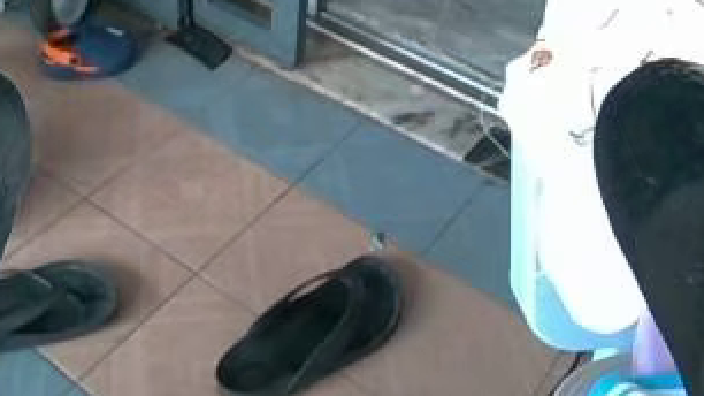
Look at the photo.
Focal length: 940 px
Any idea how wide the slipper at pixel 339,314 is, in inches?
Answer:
roughly 3.5 in
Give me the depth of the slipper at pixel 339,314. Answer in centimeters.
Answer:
roughly 98.4 cm
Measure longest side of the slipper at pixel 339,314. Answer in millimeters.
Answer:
roughly 222 mm
